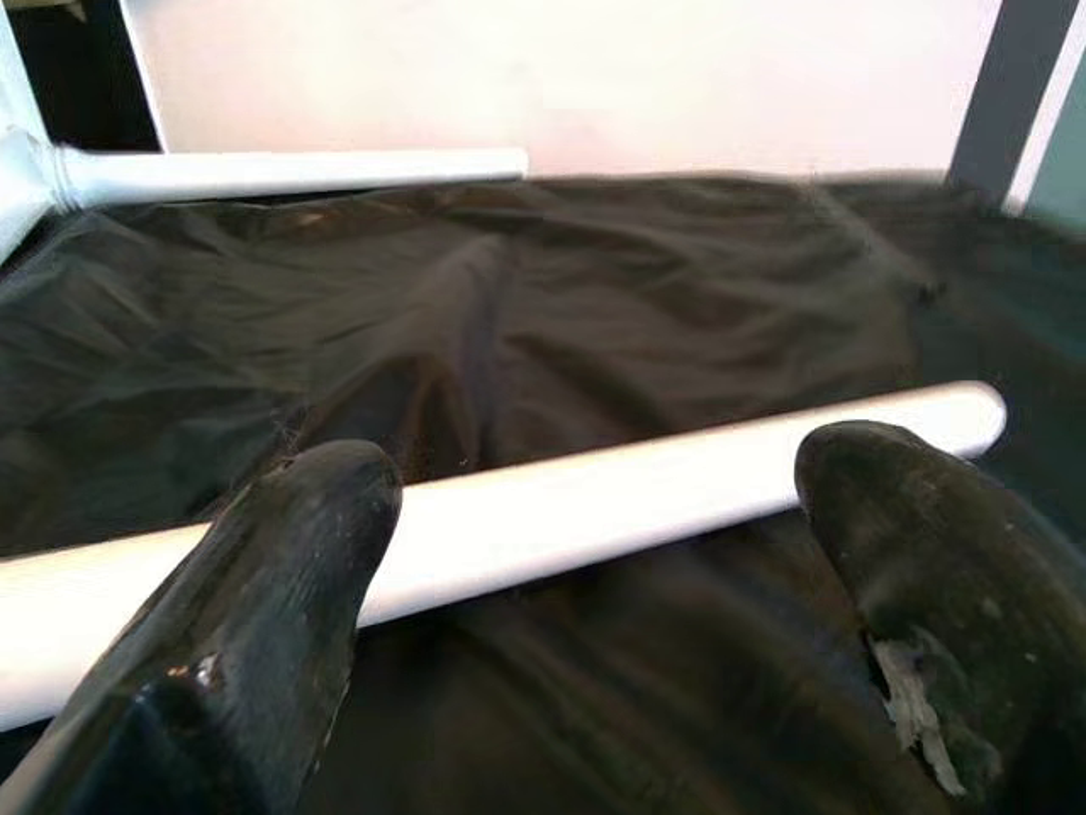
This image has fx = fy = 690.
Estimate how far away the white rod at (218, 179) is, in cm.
51.0
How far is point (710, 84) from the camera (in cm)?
58.8
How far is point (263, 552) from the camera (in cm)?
6.6
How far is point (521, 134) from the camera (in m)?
0.600
